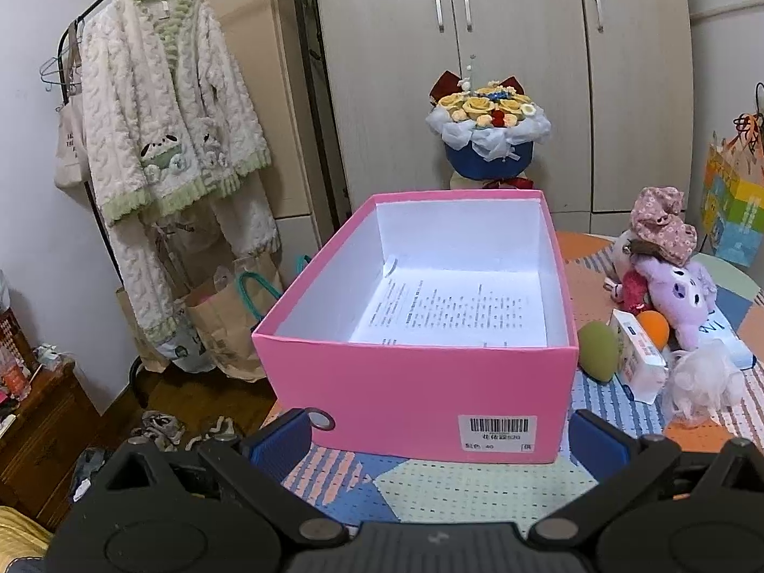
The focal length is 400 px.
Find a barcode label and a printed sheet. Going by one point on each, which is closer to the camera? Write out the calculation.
Barcode label: at (498, 432), depth ≈ 25.0 cm
Printed sheet: at (459, 315), depth ≈ 43.1 cm
Compare the depths: 25.0 < 43.1
Answer: barcode label
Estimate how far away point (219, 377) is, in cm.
137.9
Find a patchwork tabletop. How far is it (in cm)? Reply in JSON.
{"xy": [485, 487], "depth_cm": 25.8}
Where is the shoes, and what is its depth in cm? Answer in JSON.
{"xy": [161, 426], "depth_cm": 113.2}
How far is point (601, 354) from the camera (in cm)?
32.6
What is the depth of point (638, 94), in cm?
89.2
